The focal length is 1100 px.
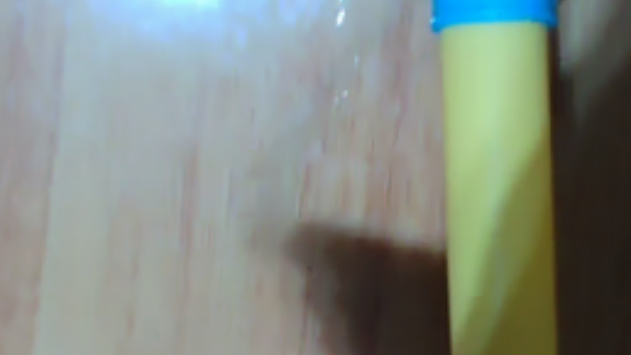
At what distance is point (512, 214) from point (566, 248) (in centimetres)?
9.4

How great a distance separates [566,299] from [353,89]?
74 mm

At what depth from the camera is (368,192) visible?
10.48 inches

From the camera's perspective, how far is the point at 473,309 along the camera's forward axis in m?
0.180

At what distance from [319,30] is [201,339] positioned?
0.082 metres

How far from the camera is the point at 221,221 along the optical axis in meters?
0.269

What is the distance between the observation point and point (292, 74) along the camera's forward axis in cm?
26.0

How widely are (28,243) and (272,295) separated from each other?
62mm

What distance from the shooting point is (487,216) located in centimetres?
18.0

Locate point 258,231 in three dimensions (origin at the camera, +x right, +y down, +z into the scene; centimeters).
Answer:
(-1.4, 1.3, 27.0)

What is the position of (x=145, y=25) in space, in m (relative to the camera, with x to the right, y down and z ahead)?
(-0.039, -0.035, 0.259)

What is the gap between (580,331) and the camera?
0.273 meters

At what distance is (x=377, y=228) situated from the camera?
268 mm

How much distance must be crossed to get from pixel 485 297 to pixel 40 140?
0.131 meters

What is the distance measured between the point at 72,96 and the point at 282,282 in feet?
0.222

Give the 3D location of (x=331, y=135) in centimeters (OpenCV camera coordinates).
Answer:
(0.4, -1.0, 26.4)

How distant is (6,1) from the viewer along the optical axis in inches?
10.18

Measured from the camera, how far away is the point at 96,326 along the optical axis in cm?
27.7
